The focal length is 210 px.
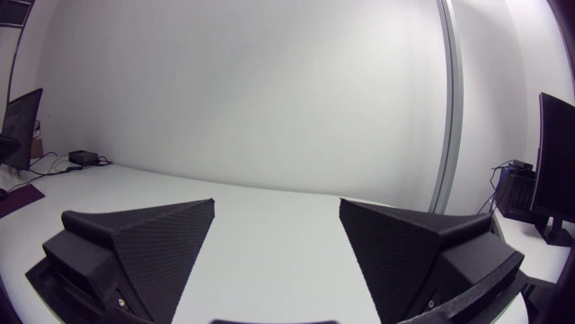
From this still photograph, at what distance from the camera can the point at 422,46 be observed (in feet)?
2.178

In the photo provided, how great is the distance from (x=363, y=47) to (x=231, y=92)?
562 millimetres

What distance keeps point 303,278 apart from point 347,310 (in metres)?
0.108

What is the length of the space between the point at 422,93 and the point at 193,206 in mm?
949

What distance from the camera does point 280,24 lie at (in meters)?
0.701

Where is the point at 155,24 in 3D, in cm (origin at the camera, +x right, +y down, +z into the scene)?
(-60.4, -61.8, 71.9)

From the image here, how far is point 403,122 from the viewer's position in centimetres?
73.9

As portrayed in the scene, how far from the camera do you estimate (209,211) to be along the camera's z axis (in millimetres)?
102

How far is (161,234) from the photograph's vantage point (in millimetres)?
61

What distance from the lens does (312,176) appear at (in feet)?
2.651

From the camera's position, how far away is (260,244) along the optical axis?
431 millimetres

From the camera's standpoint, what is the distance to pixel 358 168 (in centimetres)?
78.8

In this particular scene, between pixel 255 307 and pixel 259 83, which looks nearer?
pixel 255 307

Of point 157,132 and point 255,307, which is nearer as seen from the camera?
point 255,307

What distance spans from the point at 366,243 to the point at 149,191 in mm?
763

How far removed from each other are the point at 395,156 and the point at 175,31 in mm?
1115

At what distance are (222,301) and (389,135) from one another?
79.8 centimetres

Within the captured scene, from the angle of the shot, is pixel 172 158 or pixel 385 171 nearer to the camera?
pixel 385 171

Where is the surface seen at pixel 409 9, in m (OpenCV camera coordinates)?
(0.600, -0.658, 0.632)

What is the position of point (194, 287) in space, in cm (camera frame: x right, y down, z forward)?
(-14.4, 22.9, 26.7)

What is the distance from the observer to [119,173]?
0.747 meters
